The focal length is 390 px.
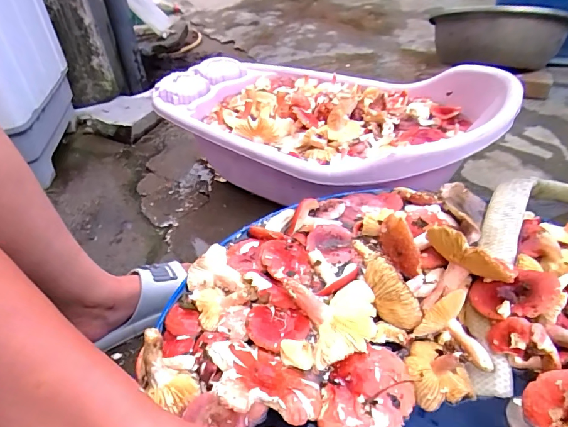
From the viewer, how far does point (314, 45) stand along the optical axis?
6.308 feet

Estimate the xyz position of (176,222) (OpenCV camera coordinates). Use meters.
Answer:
(-0.254, 0.021, 0.905)

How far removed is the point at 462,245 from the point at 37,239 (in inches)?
20.17

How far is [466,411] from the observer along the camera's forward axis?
344mm

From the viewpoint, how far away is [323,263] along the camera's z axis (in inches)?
18.86

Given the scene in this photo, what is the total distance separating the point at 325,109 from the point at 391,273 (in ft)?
1.838

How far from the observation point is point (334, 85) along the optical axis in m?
1.032

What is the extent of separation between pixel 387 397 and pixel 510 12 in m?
1.230

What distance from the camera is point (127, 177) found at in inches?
42.40

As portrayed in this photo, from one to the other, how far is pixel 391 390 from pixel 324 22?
2.178 metres

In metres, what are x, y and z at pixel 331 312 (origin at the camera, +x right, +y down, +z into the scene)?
(0.050, 0.105, 0.410)

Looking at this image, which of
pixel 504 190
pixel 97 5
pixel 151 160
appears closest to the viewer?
pixel 504 190

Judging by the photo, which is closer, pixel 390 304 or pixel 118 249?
pixel 390 304

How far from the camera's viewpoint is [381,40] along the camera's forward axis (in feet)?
6.281

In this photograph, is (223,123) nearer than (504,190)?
No

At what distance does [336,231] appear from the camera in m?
0.530

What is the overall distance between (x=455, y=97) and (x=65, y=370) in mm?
908

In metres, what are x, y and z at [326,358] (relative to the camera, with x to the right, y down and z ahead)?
(0.041, 0.141, 0.374)

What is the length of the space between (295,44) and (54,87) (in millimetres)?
1212

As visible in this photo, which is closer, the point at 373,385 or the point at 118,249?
the point at 373,385

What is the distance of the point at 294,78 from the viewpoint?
3.558ft

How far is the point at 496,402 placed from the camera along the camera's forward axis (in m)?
0.351

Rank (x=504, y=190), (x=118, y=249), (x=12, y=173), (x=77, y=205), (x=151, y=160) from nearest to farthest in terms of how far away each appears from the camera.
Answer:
(x=12, y=173)
(x=504, y=190)
(x=118, y=249)
(x=77, y=205)
(x=151, y=160)
